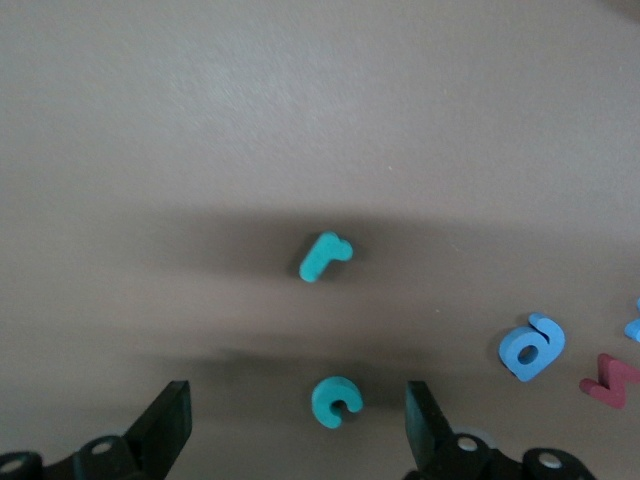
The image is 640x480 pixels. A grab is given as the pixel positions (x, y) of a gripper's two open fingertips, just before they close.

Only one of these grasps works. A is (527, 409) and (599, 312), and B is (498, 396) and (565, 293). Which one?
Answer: B

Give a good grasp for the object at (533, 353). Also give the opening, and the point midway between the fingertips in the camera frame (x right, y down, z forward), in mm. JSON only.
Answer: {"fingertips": [[512, 400], [547, 284]], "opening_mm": 66, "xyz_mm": [107, 52, 200]}

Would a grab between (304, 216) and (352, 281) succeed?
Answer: Yes

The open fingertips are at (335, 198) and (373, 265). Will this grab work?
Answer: No

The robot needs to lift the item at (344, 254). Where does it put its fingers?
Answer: [[299, 220], [342, 285]]

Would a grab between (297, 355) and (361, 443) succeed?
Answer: Yes

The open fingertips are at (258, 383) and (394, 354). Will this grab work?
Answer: No

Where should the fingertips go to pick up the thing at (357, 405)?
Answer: [[292, 403], [382, 390]]

